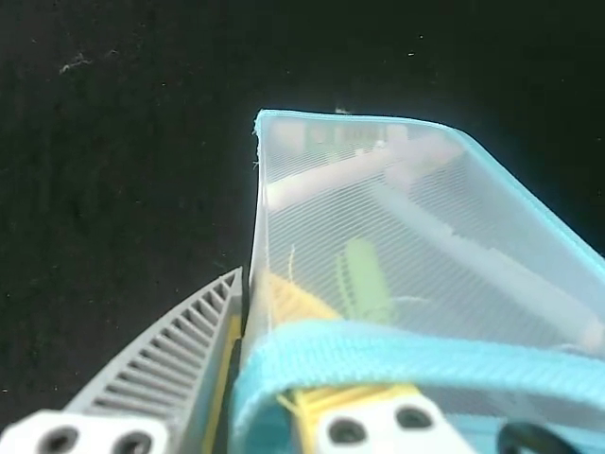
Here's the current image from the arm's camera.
Please tell me the depth of point column 172, row 407 as seen from the camera. Reply in plain English. Answer: I'd estimate 8.5cm.
depth of point column 94, row 221
Reply in plain English. Answer: Approximately 27.8cm.
Camera-to-point column 532, row 150 range? Reply in plain English. Answer: Somewhere near 26.9cm.
How far from the camera would you say point column 424, row 73 is? Reply in plain English. Answer: About 28.4cm.
Need depth of point column 198, row 32 from the camera. Reply in plain English. Answer: It's roughly 30.1cm from the lens.
Quick one: depth of point column 347, row 70? Reply in plain English. Answer: That's 28.8cm.
What distance is there between point column 94, row 221 and point column 532, row 150? Reply in plain English. Answer: Just about 28.1cm.
Determine the distance from point column 172, row 407 to point column 347, row 70. Reply in plain English. Answer: They're about 25.2cm apart.
